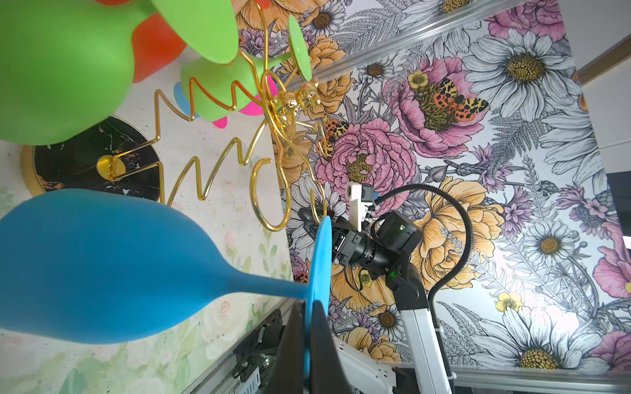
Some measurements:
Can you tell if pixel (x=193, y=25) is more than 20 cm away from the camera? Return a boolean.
False
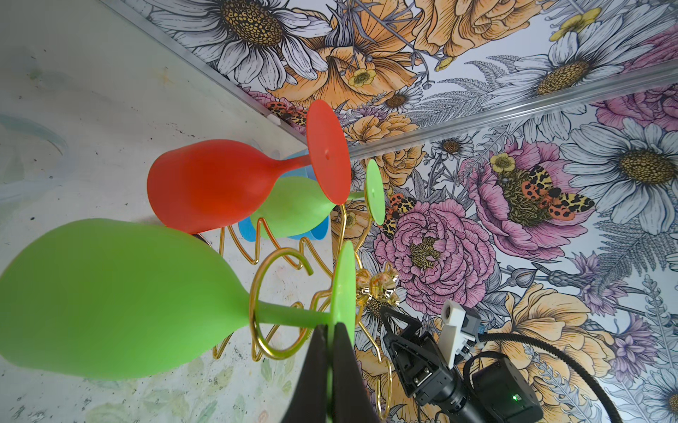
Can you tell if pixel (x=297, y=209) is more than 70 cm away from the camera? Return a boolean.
False
